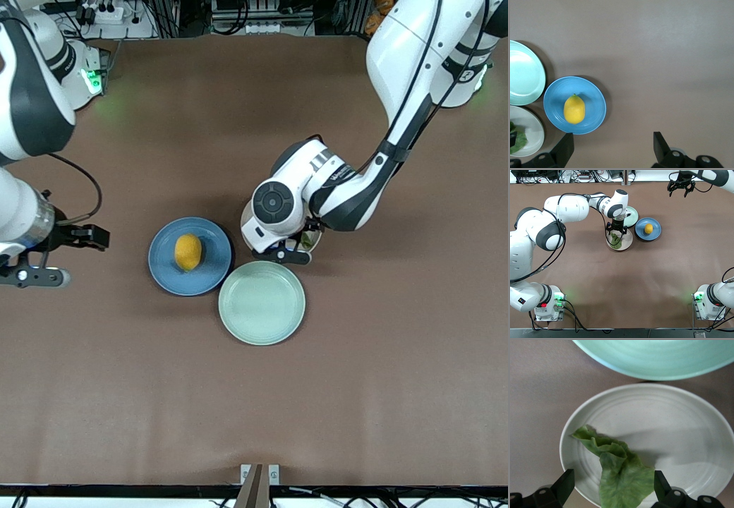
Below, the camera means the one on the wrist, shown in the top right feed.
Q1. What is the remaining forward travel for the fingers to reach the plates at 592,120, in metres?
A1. 0.266

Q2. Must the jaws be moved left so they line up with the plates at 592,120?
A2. Yes

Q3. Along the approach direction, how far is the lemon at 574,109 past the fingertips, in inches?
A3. 8.4

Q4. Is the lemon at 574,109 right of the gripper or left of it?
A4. left

